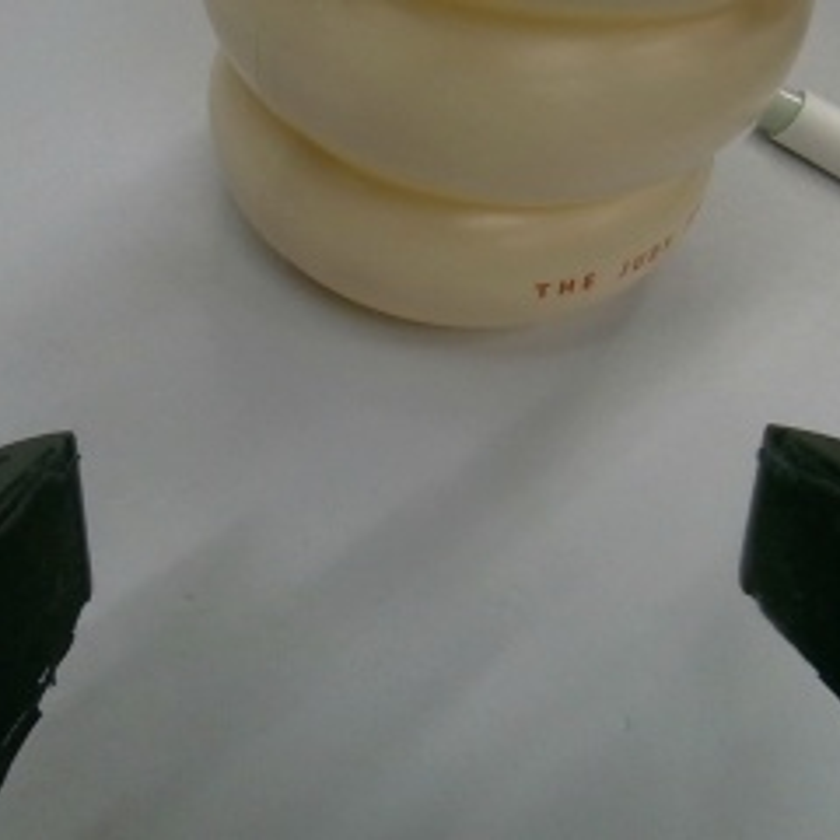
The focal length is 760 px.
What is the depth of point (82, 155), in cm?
17.2
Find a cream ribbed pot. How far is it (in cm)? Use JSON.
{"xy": [505, 159], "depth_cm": 10.8}
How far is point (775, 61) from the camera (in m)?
0.111
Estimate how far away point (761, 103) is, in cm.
11.6
